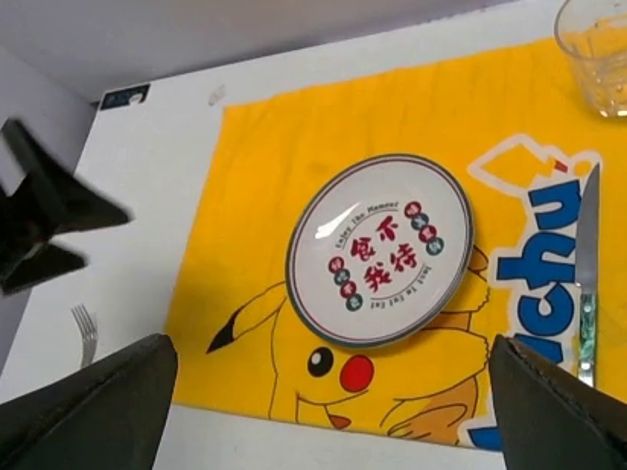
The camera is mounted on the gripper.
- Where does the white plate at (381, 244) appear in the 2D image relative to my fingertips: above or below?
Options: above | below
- above
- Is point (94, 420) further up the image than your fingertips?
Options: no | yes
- no
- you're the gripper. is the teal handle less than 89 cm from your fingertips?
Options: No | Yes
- Yes
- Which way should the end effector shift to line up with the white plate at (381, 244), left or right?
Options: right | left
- right
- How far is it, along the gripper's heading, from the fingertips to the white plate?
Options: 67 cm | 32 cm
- 32 cm
